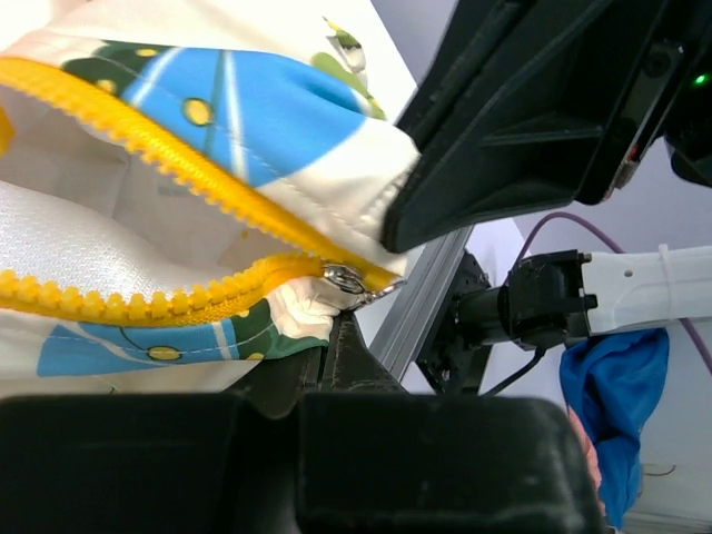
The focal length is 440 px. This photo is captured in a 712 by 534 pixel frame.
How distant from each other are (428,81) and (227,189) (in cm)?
5.9

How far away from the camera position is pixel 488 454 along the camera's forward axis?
0.100 feet

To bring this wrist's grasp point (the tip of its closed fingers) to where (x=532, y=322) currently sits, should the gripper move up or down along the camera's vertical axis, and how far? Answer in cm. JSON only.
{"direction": "down", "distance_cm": 3.2}

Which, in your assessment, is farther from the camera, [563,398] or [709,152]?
[563,398]

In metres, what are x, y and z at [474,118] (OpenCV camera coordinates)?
(0.031, -0.038, 0.107)

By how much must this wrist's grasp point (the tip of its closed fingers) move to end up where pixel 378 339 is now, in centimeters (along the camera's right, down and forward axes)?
(3.5, 4.7, 26.1)

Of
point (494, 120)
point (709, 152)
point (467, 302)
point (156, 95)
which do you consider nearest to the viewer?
point (156, 95)

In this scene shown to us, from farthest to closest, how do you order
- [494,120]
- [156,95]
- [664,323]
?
[664,323]
[494,120]
[156,95]

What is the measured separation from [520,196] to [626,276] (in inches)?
12.75

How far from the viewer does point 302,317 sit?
0.107m

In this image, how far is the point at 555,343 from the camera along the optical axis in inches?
16.57

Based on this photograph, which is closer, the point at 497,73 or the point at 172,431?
the point at 172,431

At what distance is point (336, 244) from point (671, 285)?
0.391 m

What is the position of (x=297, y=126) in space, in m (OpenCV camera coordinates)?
(-0.011, -0.031, 0.095)

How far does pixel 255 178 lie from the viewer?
0.301 ft

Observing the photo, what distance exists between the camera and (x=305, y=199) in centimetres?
9.3

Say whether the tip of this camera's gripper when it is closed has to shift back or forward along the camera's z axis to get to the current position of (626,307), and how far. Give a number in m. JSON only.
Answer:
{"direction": "forward", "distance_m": 0.237}

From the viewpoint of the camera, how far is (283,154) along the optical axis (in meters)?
0.092

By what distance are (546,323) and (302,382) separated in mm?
386

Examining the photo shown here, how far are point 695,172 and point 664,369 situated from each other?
0.761 meters

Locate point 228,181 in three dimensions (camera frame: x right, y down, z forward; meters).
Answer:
(-0.025, -0.019, 0.092)

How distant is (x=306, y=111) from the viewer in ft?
0.316

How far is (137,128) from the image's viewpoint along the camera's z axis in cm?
8.7

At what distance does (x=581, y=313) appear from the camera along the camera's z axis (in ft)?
1.309

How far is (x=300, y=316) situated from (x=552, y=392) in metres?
0.698

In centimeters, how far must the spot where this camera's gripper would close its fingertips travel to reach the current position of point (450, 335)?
36.2

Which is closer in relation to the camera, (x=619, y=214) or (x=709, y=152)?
(x=709, y=152)
